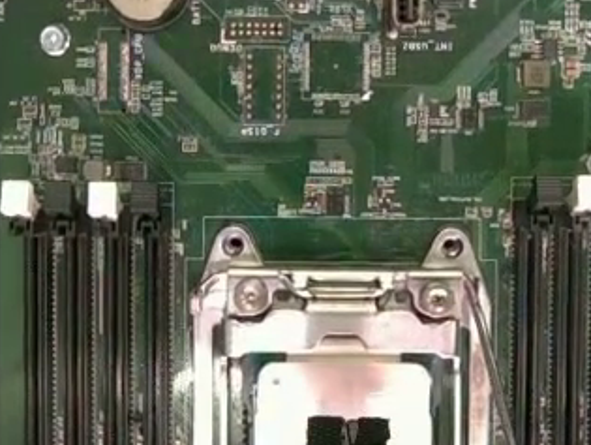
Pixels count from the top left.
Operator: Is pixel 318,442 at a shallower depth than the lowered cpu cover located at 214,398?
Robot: Yes
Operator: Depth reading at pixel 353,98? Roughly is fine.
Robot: 189 millimeters
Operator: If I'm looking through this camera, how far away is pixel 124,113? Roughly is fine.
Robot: 190 millimeters
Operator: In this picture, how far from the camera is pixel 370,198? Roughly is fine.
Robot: 191 millimeters
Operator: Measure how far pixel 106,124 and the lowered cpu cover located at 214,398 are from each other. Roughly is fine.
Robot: 75 millimeters
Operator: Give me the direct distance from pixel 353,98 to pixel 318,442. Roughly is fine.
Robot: 84 millimeters
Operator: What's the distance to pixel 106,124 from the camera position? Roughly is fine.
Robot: 190 millimeters
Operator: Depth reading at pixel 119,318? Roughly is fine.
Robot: 192 millimeters
